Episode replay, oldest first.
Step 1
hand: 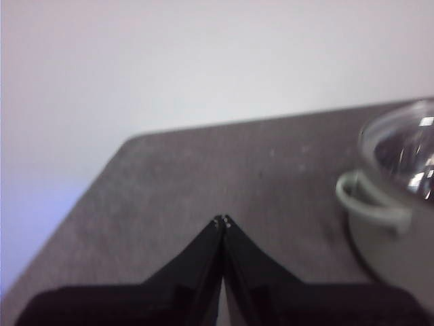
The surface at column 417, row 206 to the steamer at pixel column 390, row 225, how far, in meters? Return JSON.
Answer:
{"estimate_m": 0.028}
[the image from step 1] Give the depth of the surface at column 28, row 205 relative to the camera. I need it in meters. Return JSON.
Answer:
{"estimate_m": 0.903}
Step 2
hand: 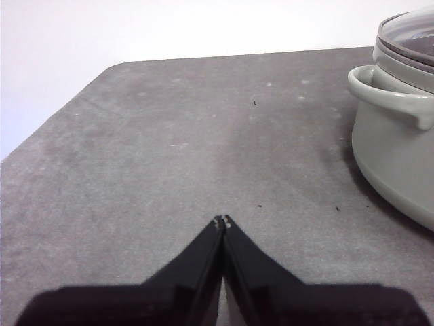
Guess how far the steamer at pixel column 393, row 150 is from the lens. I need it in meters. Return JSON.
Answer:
{"estimate_m": 0.249}
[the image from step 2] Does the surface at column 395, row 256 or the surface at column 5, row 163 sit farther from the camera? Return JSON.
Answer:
{"estimate": "surface at column 5, row 163"}
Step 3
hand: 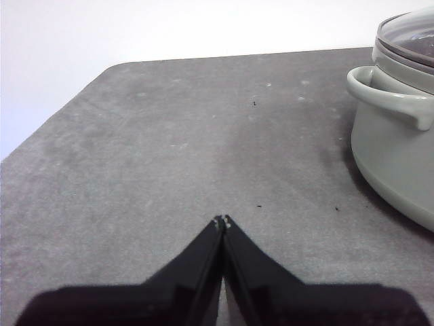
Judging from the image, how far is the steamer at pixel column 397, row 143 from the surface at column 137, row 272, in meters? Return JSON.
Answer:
{"estimate_m": 0.233}
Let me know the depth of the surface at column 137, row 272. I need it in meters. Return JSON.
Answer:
{"estimate_m": 0.256}
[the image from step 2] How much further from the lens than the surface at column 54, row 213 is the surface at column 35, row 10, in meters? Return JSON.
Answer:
{"estimate_m": 0.371}
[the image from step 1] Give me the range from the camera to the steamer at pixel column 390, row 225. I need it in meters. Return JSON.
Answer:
{"estimate_m": 0.261}
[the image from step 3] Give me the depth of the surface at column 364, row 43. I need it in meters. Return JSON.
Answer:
{"estimate_m": 0.728}
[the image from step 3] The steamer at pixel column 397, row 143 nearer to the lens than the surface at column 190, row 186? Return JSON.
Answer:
{"estimate": true}
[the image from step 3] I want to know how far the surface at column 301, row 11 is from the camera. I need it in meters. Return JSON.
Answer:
{"estimate_m": 0.696}
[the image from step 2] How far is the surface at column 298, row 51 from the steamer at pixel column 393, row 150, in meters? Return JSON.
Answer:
{"estimate_m": 0.542}
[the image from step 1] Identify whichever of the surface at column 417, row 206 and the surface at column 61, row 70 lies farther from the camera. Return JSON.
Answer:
{"estimate": "surface at column 61, row 70"}
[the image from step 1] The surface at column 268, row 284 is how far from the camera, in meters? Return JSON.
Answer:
{"estimate_m": 0.064}
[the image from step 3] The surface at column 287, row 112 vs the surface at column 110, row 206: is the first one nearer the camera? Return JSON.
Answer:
{"estimate": false}
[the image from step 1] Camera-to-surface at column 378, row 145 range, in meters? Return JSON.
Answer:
{"estimate_m": 0.355}
